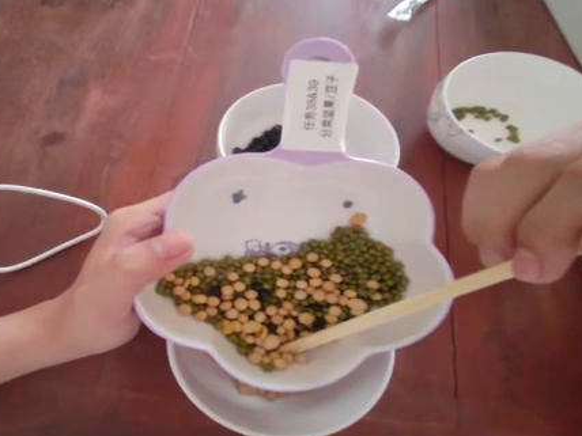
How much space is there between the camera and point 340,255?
0.24m

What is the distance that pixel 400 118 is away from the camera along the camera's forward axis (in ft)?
1.27

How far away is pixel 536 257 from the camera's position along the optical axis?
0.15 metres

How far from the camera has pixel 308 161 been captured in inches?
7.52

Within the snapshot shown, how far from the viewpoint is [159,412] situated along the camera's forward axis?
267 millimetres

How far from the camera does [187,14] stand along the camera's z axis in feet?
1.18

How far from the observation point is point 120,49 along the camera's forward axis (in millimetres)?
329

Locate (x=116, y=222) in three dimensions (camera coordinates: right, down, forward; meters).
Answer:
(-0.090, 0.003, 0.211)

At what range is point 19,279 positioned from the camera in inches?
10.21

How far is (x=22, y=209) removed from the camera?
0.27 metres

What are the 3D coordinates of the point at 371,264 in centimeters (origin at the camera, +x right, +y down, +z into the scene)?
(3.9, 3.1, 24.4)

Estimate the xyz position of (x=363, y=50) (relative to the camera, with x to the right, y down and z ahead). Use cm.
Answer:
(6.3, -20.2, 39.5)
